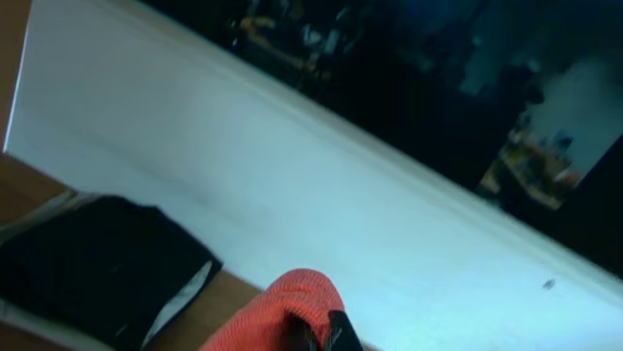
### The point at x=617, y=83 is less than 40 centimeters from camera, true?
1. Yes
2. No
2.

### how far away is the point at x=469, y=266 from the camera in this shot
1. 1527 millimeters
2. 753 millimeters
2.

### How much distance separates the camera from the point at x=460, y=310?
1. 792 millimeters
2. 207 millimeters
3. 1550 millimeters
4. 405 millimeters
1.

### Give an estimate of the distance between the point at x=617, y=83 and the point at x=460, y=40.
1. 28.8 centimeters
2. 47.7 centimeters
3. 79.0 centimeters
1.

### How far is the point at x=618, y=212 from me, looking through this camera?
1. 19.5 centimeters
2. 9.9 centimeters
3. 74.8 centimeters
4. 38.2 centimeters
3.

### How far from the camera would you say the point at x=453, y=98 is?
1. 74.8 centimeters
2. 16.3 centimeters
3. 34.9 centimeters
1.

